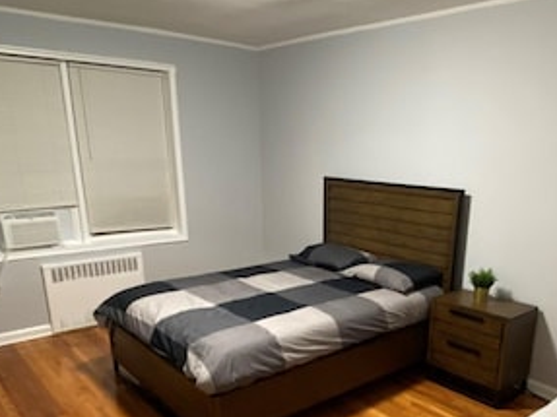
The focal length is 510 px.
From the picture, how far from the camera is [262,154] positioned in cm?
520

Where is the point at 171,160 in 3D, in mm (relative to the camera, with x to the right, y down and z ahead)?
(-890, -372, 4744)

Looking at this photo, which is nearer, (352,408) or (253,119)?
(352,408)

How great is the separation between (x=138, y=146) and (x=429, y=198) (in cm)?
247

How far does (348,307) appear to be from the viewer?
117 inches

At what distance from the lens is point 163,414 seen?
294 centimetres

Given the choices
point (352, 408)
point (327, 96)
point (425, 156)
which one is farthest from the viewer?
point (327, 96)

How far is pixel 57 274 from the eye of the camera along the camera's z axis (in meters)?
4.17

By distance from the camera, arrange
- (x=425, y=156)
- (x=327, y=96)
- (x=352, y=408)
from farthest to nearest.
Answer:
(x=327, y=96) → (x=425, y=156) → (x=352, y=408)

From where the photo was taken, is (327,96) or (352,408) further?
(327,96)

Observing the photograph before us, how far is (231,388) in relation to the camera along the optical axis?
239 cm

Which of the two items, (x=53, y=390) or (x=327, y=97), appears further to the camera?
(x=327, y=97)

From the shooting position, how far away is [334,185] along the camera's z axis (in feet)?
14.1

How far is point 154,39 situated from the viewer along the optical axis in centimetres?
454

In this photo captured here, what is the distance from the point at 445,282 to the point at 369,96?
5.04 ft

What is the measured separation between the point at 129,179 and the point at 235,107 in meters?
1.20

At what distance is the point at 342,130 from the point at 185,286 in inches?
72.2

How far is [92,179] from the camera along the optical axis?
4.38m

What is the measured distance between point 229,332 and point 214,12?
2247mm

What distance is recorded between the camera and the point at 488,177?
320 cm

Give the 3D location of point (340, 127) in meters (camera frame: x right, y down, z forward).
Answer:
(0.54, -0.63, 4.29)

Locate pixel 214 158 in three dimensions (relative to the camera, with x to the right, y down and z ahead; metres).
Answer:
(-0.55, -0.41, 4.95)

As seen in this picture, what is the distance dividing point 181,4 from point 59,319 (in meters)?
2.49
